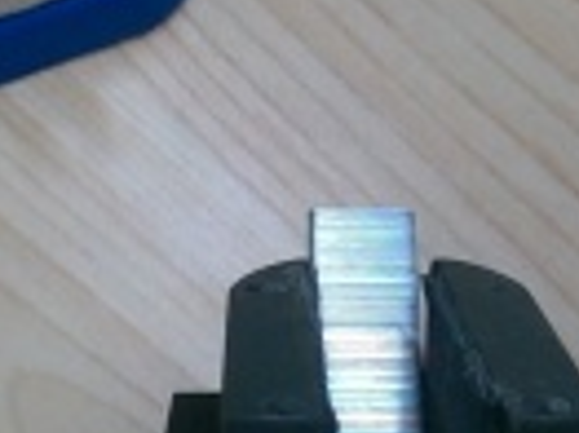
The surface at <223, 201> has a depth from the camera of 6 inches.
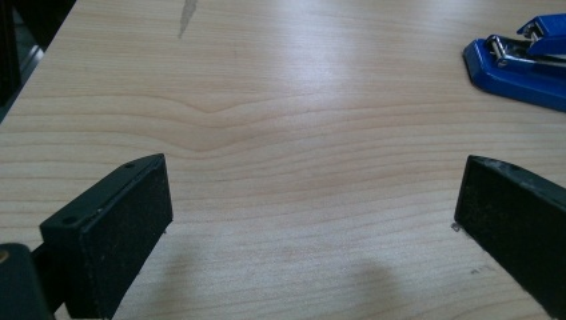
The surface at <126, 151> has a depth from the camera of 5 inches.
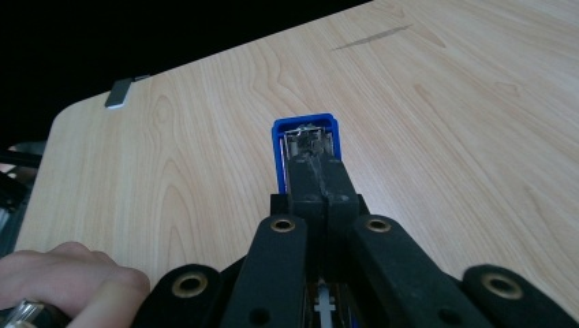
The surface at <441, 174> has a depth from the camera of 8 inches.
